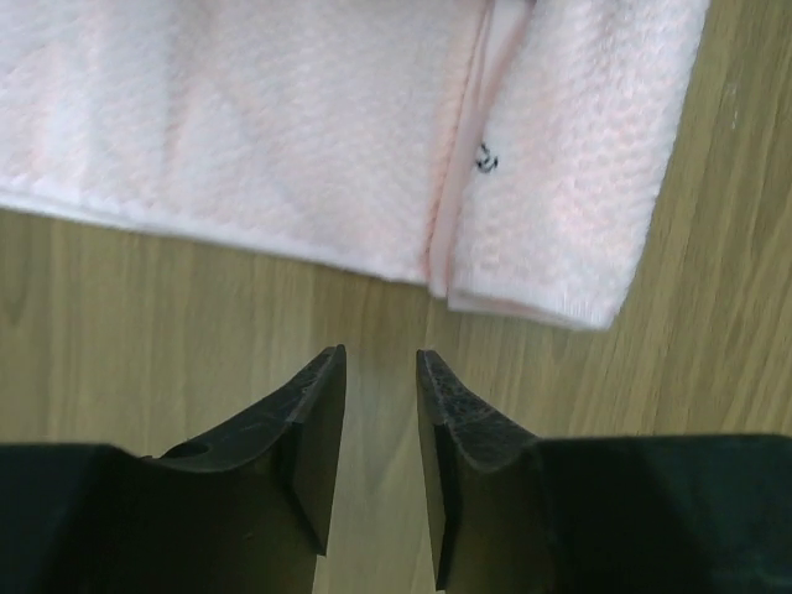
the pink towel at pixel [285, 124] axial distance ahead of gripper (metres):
0.08
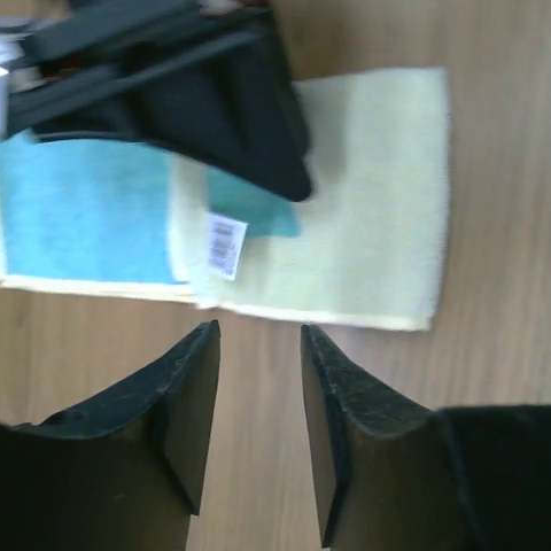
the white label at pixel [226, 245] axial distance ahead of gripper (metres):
0.10
